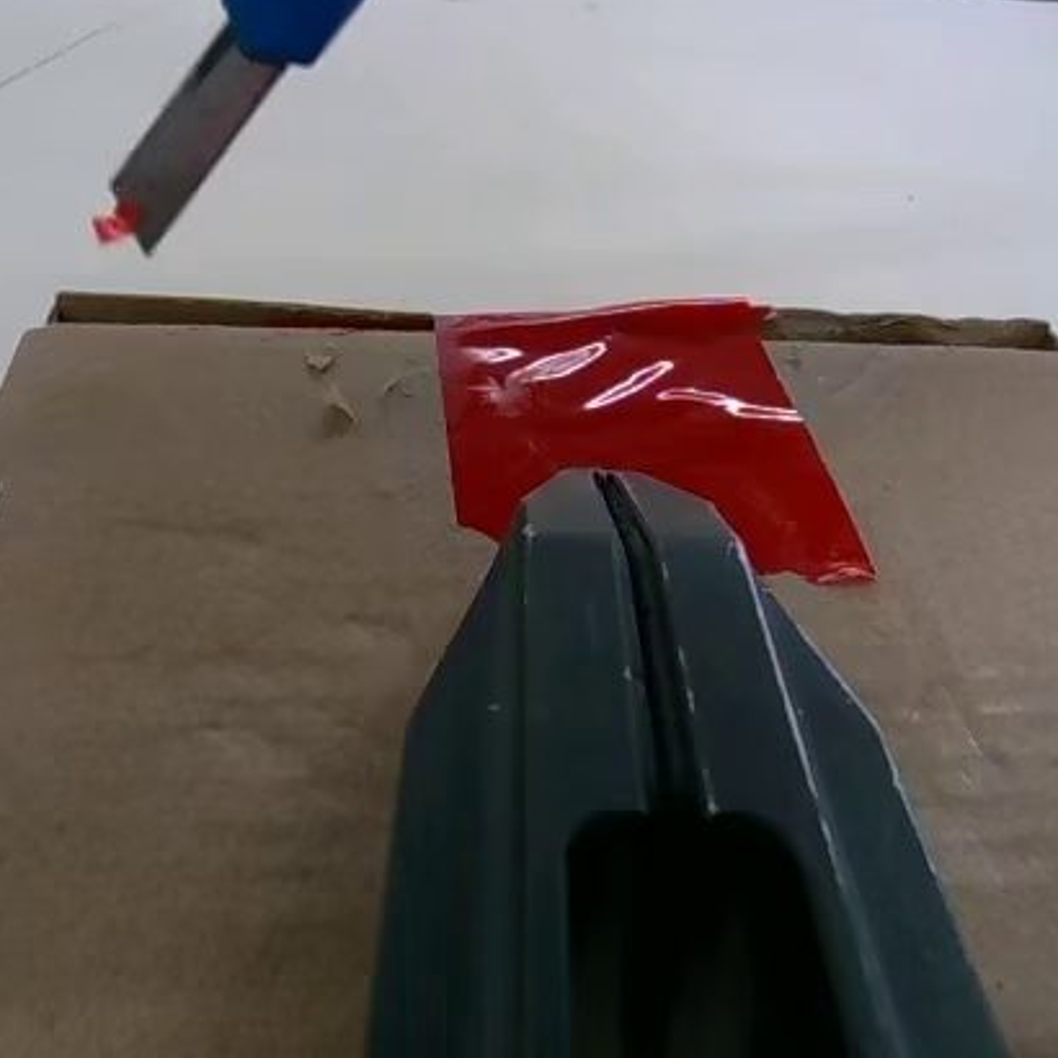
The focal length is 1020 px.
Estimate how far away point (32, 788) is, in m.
0.086
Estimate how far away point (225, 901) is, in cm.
7.9
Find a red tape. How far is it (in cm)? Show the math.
Pixel: (638, 421)
Endpoints: (447, 441), (811, 441)
Span in the image = 811 − 447 = 364 px
Physical span ≈ 4.6 cm
Distance from the camera = focal length × physical span / span in the image = 1020 × 4.6 / 364 = 12.9 cm
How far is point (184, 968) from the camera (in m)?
0.075
